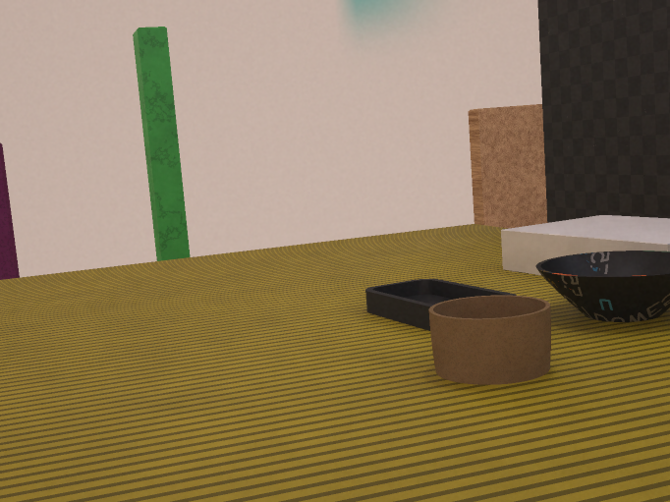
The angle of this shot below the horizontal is 7 deg.
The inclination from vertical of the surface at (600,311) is 45 deg.
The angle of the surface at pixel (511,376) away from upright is 5 deg.
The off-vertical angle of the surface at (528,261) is 0 deg.
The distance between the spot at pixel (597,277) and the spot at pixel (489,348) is 15cm.
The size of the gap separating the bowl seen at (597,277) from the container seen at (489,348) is 8cm.
